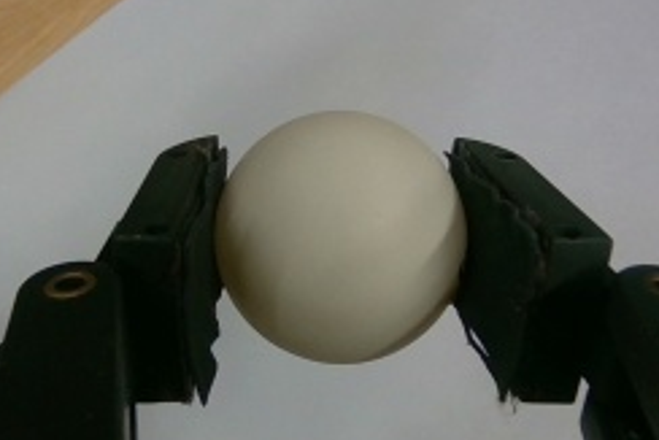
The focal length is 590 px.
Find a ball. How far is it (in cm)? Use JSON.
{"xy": [341, 230], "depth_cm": 8.4}
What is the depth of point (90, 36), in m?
0.35
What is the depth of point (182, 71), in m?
0.34
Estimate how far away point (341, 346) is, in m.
0.09
